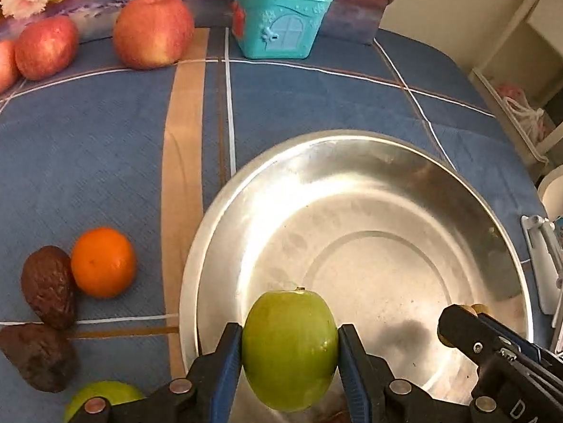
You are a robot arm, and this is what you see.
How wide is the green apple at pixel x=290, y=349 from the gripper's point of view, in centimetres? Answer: 3.5 cm.
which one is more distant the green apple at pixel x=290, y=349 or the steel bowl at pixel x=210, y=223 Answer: The steel bowl.
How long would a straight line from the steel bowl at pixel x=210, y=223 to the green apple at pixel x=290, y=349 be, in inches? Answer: 2.7 in.
